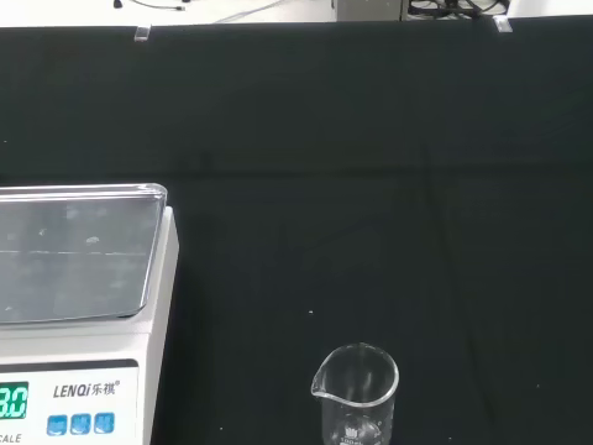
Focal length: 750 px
Q: Could you check which is nearer to the camera, the spot at (209, 424) or the spot at (476, 63)? Answer in a sentence.
A: Between the spot at (476, 63) and the spot at (209, 424), the nearer to the camera turns out to be the spot at (209, 424).
Q: In this picture, how far from the camera is the spot at (462, 214)? Answer in a sentence.
A: The picture puts the spot at (462, 214) at a depth of 74.9 cm.
Q: Taking 40 cm as the threshold, is the spot at (523, 171) beyond it from the camera? Answer yes or no.
A: Yes
Q: Work out how far the spot at (334, 286) is from the camera's viewpoint. Answer in a sentence.
A: In this image, the depth of the spot at (334, 286) is roughly 67.8 cm.
